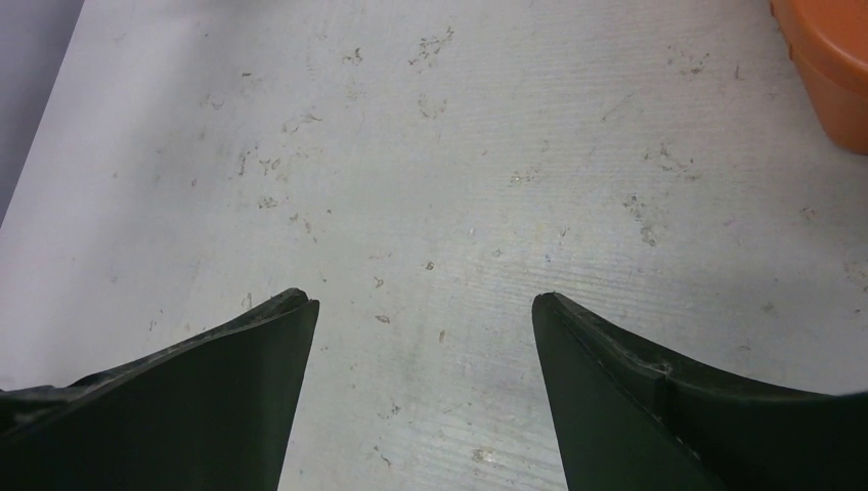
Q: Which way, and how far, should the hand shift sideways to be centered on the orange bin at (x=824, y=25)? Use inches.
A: Right: 4.2 inches
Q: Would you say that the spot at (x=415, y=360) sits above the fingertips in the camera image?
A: No
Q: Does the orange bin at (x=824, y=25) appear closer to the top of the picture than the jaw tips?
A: Yes
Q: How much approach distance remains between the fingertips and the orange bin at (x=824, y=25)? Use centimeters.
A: Roughly 3.8 centimeters
